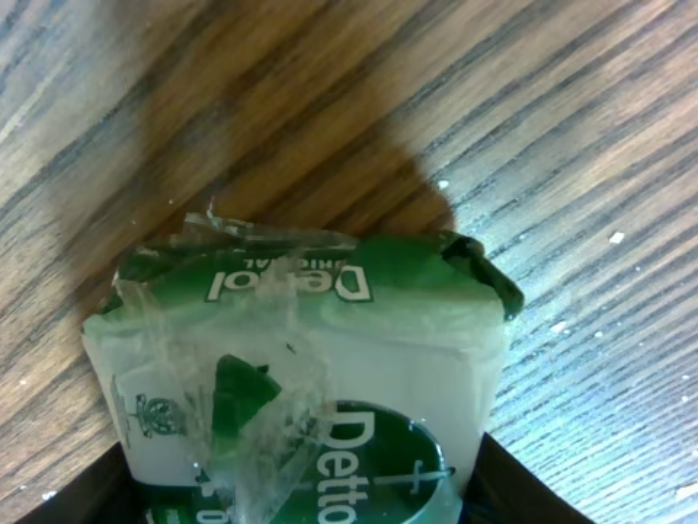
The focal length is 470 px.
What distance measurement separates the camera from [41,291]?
7.7 centimetres

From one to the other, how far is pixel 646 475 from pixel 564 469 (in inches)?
0.84

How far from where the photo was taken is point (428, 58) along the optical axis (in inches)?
2.69

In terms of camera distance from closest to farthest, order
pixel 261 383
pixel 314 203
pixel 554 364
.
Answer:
pixel 261 383, pixel 314 203, pixel 554 364

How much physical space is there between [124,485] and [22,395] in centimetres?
4.2

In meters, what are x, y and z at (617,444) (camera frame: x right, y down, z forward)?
(0.062, 0.042, 0.114)

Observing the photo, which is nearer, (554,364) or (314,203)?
(314,203)

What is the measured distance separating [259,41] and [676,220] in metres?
0.08

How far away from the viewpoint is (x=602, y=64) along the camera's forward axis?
0.07m

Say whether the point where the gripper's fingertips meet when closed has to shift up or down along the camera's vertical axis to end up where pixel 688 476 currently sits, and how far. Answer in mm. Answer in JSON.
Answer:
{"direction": "down", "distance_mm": 18}

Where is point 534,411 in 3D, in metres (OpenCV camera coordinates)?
(0.040, 0.032, 0.106)

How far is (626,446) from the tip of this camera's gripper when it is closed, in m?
0.08

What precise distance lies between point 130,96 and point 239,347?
4.0cm

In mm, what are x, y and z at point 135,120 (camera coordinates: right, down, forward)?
(-31, -21, 66)

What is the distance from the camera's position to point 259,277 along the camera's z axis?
58 mm

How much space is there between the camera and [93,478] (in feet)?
0.20

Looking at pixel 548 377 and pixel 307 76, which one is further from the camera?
pixel 548 377

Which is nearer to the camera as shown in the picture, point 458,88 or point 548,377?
point 458,88

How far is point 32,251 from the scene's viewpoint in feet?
0.24

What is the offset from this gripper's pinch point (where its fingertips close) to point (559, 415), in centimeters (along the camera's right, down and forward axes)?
(5.5, -0.1, 1.3)

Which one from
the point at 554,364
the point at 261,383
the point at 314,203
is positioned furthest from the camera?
the point at 554,364

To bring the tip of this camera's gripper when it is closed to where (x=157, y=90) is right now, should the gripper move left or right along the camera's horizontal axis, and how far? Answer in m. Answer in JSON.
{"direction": "left", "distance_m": 0.018}

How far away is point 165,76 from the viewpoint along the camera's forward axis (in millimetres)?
64

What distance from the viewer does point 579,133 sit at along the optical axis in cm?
7.7

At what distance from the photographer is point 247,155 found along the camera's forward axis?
7.1cm

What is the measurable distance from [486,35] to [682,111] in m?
0.04
